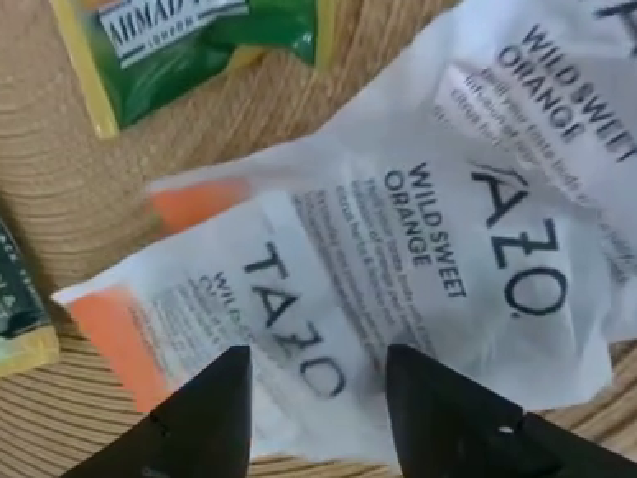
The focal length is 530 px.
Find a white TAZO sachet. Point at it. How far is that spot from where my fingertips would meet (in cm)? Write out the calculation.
Where the fingertips would meet: at (330, 376), depth ≈ 10.9 cm
White TAZO sachet: at (372, 295), depth ≈ 11.1 cm
Ahead = object depth - fingertip depth = 11.1 - 10.9 = 0.2 cm
Right of the fingertips ≈ 0.9 cm
Down from the fingertips ≈ -1.6 cm
Straight-line distance = √(ahead² + right² + down²) = √(0.2² + 0.9² + (-1.6)²) = 1.8 cm
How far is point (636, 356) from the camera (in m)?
0.107
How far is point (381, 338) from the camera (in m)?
0.115
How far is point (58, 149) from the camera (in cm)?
13.3
